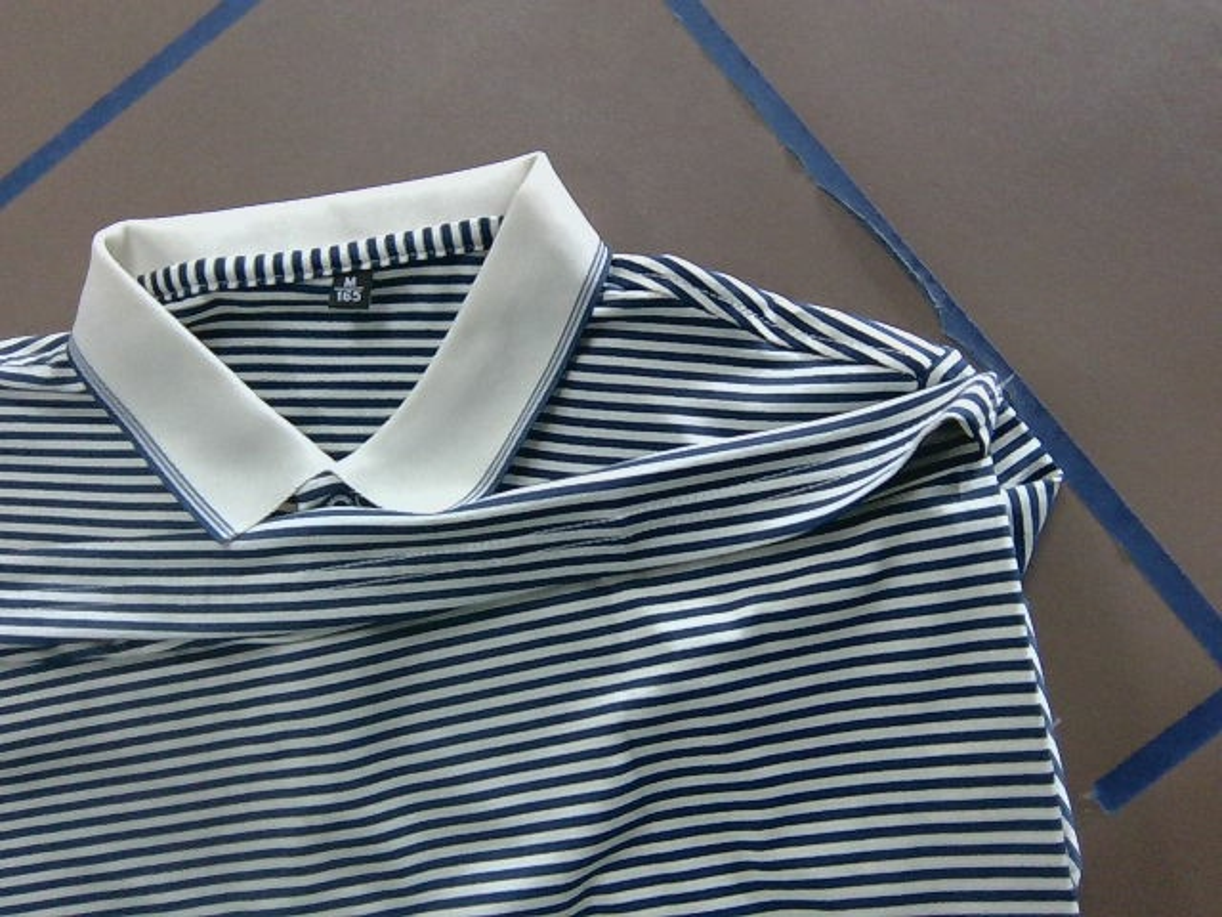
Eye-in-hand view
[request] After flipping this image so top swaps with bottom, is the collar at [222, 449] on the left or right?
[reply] left
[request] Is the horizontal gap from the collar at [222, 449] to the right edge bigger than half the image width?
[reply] yes
